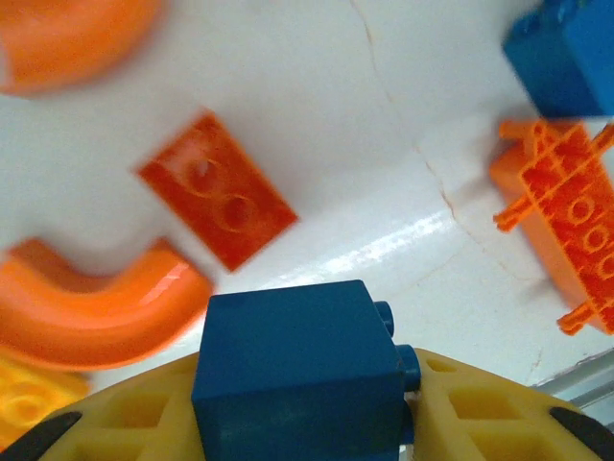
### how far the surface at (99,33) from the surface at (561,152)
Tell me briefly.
~0.168 metres

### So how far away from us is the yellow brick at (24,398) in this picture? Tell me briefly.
Approximately 0.144 metres.

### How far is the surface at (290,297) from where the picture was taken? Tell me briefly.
It's about 0.090 metres away.

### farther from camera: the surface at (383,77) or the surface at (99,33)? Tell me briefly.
Looks like the surface at (383,77).

